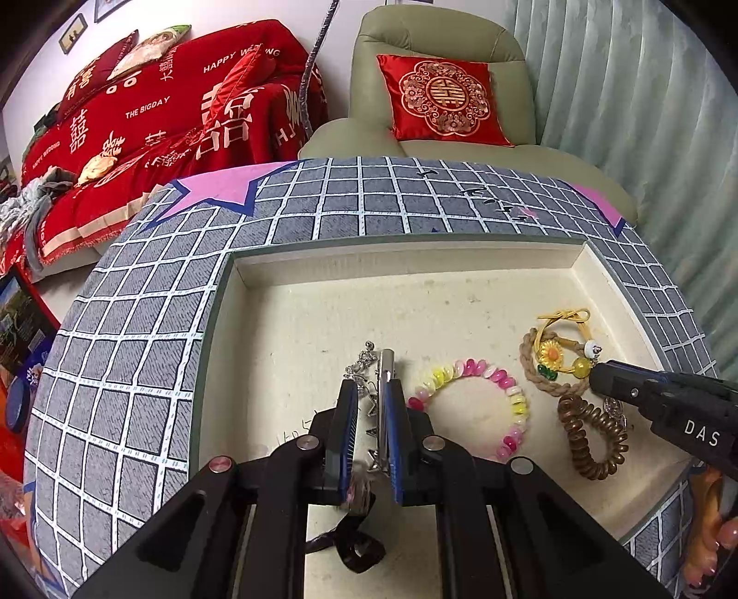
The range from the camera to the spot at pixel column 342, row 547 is 9.0 cm.
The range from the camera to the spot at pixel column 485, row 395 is 14.3 cm.
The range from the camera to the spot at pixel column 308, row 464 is 7.1 cm.
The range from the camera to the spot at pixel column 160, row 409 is 13.0 cm.
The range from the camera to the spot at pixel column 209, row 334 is 12.9 cm.
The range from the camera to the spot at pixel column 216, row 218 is 25.1 cm.
